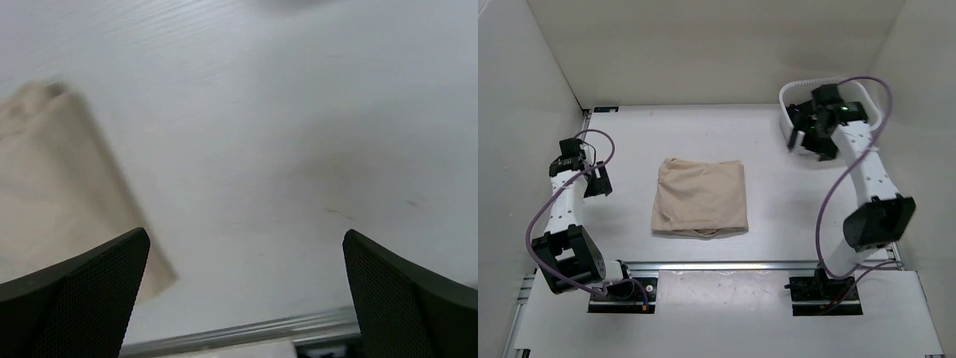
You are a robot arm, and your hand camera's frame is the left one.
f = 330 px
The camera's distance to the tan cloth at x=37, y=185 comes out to 0.330 meters.
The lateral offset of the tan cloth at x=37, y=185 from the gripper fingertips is 0.216 meters left.
